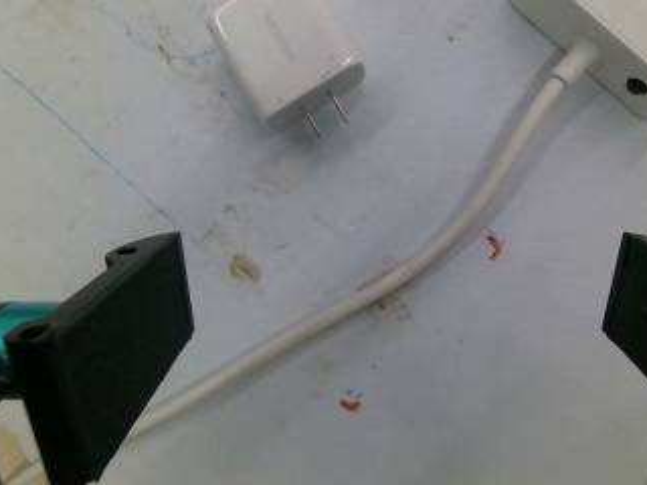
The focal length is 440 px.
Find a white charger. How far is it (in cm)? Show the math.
Location: (282, 39)
Edges: (245, 86), (342, 31)
Size in pixels = √((342 - 245)² + (86 - 31)²) = 112 px
Physical size ≈ 4.3 cm
Depth = focal length × physical size / size in pixels = 440 × 4.3 / 112 = 16.9 cm
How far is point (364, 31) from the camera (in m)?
0.194
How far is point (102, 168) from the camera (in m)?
0.205
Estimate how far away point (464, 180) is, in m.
0.194
